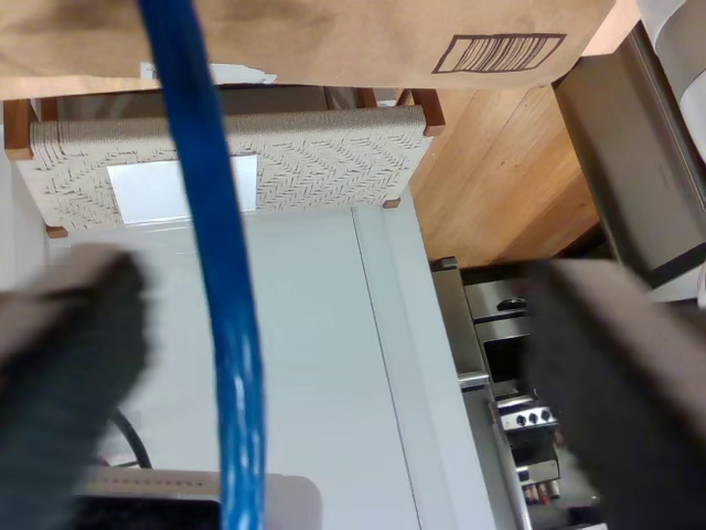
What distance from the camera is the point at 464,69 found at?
0.440 m

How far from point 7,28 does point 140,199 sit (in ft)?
4.388

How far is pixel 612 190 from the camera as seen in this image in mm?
2131

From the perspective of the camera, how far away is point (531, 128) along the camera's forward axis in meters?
2.590

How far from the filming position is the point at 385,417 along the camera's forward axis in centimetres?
172.3

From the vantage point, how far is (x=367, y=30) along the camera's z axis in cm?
38.4

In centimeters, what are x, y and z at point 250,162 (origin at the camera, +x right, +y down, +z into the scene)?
(-25.8, -23.4, 157.7)

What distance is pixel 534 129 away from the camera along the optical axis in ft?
8.548

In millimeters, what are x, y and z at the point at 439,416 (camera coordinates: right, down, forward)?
(205, 403, 1761)

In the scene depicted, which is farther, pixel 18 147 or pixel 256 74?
pixel 18 147

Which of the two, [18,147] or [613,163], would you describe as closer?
[18,147]

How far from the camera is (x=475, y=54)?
1.396ft

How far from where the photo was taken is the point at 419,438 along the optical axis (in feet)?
5.673

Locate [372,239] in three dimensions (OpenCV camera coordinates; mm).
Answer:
(32, -68, 1934)

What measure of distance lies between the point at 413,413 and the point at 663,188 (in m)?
0.923

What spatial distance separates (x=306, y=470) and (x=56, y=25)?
1420mm

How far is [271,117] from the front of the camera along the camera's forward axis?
1496 millimetres

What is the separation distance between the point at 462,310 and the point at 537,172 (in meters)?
1.124

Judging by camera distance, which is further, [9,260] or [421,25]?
[9,260]

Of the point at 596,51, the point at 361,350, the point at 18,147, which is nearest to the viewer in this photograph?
the point at 596,51

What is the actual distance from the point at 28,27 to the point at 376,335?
1523mm

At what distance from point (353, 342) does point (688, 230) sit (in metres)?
0.929

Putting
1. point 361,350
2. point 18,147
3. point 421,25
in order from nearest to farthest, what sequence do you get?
point 421,25, point 18,147, point 361,350
